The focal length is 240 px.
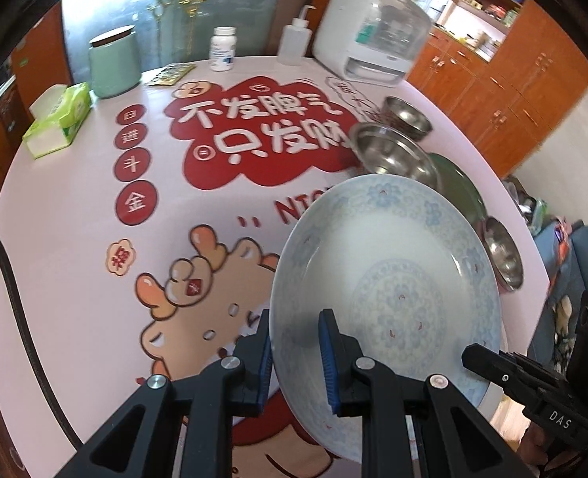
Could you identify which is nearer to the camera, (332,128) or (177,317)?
(177,317)

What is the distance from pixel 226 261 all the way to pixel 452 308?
204 millimetres

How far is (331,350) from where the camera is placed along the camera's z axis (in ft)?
0.28

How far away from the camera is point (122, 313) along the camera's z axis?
17.8 cm

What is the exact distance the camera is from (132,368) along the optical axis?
0.16 metres

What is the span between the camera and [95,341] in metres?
0.16

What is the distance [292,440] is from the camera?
16.1cm

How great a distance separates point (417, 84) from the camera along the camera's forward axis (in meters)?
1.67

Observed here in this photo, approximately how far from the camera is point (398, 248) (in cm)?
15.5

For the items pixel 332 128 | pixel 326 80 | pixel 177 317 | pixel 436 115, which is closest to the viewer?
pixel 177 317

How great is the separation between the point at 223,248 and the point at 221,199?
0.06 meters

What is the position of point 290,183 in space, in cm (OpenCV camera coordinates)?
(-0.5, -6.9, 29.5)

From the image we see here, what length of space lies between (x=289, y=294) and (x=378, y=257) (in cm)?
6.8

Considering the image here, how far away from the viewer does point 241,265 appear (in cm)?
23.0

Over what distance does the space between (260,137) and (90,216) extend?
249mm

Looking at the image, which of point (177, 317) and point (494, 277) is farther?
point (177, 317)

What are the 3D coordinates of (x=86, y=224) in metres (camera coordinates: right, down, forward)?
(-0.239, -0.022, 0.204)

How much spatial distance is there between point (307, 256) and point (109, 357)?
0.665ft

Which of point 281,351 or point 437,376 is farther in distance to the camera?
point 281,351

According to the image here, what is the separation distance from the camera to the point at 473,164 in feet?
1.64

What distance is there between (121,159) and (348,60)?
0.51 m

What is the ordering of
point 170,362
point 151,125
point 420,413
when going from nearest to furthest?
point 420,413 → point 170,362 → point 151,125

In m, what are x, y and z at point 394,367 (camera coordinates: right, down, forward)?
(0.064, 0.080, 0.129)
